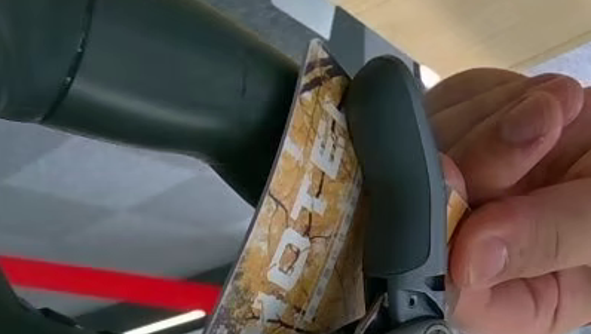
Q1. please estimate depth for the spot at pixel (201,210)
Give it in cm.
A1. Roughly 286.0 centimetres from the viewpoint.

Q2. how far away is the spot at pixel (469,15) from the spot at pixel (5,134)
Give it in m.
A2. The distance is about 1.972 metres.

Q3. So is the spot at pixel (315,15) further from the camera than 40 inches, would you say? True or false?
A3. True.

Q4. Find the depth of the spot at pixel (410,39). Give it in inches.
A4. I'd say 20.7 inches.

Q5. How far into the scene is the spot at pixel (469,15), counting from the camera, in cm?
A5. Roughly 50.2 centimetres from the viewpoint.

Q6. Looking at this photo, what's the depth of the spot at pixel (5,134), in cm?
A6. Estimated at 217.8 centimetres.

